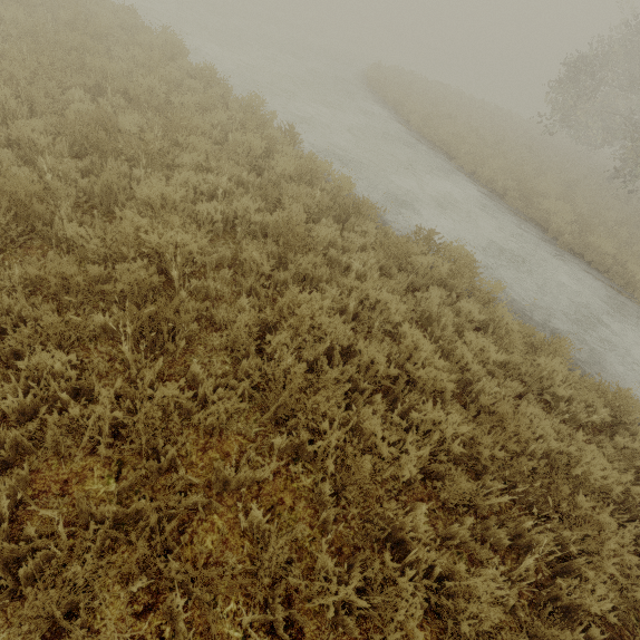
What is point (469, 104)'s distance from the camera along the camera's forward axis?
978 inches

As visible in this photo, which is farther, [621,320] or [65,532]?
[621,320]

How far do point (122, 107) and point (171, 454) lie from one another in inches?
270

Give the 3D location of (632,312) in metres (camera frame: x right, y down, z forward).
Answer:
(8.04, -0.18, 9.53)

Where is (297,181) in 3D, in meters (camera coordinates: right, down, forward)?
(-0.47, -2.74, 7.06)

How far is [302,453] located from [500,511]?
2239 mm

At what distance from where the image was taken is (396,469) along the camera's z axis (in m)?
3.39

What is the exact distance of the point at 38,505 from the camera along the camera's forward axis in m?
2.43

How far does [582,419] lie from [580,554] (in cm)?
189

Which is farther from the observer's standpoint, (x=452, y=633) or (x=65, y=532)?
(x=452, y=633)

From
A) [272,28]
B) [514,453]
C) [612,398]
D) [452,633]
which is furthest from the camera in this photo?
[272,28]

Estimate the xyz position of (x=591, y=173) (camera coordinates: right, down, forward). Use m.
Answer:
(15.54, -8.41, 21.22)

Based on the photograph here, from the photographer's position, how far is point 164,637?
2223 millimetres

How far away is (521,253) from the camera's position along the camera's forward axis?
9.79 metres

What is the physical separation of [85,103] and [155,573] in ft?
22.8

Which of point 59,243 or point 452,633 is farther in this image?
point 59,243

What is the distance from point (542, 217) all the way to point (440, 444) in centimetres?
1134

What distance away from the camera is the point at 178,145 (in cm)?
632

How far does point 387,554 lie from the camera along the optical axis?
2.62 meters

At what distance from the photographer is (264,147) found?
24.6 feet

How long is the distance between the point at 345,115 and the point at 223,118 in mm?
7852

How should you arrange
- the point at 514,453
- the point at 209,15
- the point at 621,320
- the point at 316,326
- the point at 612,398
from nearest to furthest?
the point at 316,326
the point at 514,453
the point at 612,398
the point at 621,320
the point at 209,15
